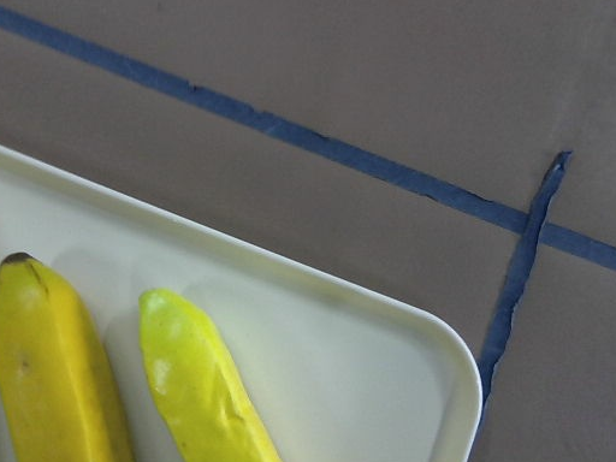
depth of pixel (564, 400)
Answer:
Approximately 24.1 cm
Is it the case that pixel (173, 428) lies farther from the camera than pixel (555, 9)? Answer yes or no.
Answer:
No
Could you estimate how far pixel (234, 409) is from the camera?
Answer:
Approximately 20.6 cm
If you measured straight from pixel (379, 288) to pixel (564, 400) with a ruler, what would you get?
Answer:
Approximately 9.0 cm
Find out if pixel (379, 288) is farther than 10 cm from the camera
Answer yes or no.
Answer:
Yes
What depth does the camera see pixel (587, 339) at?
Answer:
Approximately 24.4 cm
